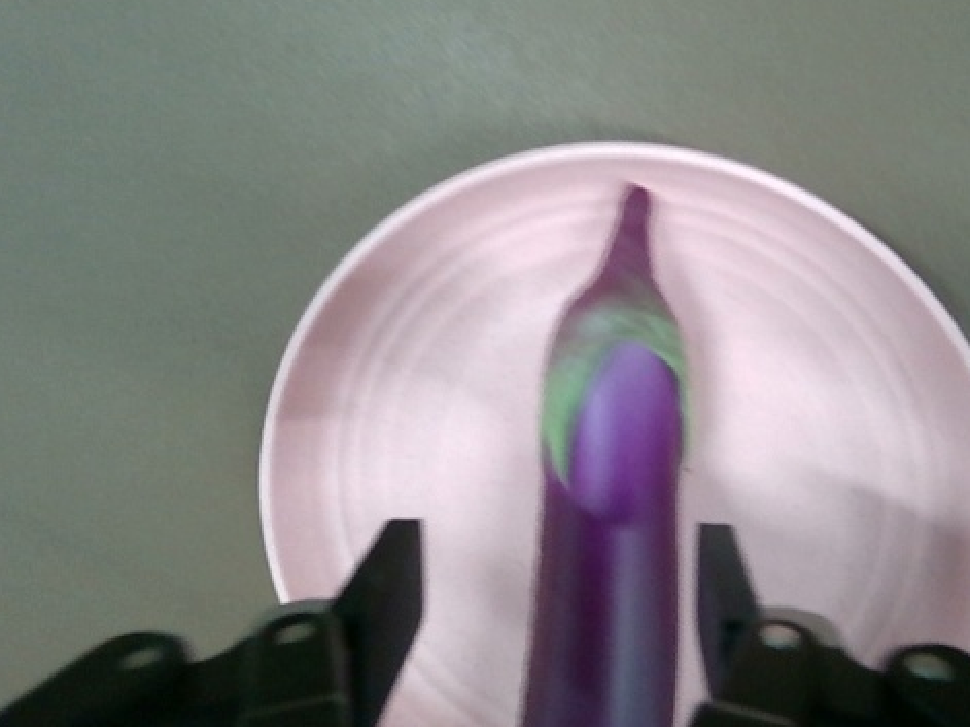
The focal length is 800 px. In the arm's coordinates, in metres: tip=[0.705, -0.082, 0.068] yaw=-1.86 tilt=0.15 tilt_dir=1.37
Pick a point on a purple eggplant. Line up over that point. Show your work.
Purple eggplant: at (598, 693)
Where the gripper would land: (570, 564)
Offset right in the image ≈ 0.006 m
Offset up in the image ≈ -0.027 m
Image right, in the arm's axes = (cos(yaw), sin(yaw)) = (cos(-1.86), sin(-1.86)) = (-0.285, -0.958)
Image up, in the arm's axes = (-sin(yaw), cos(yaw)) = (0.958, -0.285)
Move = offset right × image right + offset up × image up = 0.006 × (-0.285, -0.958) + (-0.027) × (0.958, -0.285) = (-0.028, 0.002) m
Goal = tip + move = (0.705, -0.082) + (-0.028, 0.002) = (0.677, -0.080) m
Length of the move = √((-0.028)² + 0.002²) = 0.028 m
Lined up before the move (within 0.02 m)? 0.028 ≥ 0.02, so no
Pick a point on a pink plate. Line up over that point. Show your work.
Pink plate: at (851, 441)
Where the gripper would land: (570, 564)
Offset right in the image ≈ 0.066 m
Offset up in the image ≈ 0.016 m
Image right, in the arm's axes = (cos(yaw), sin(yaw)) = (cos(-1.86), sin(-1.86)) = (-0.285, -0.958)
Image up, in the arm's axes = (-sin(yaw), cos(yaw)) = (0.958, -0.285)
Move = offset right × image right + offset up × image up = 0.066 × (-0.285, -0.958) + 0.016 × (0.958, -0.285) = (-0.003, -0.068) m
Goal = tip + move = (0.705, -0.082) + (-0.003, -0.068) = (0.702, -0.150) m
Length of the move = √((-0.003)² + (-0.068)²) = 0.068 m
Lined up before the move (within 0.02 m)? 0.068 ≥ 0.02, so no
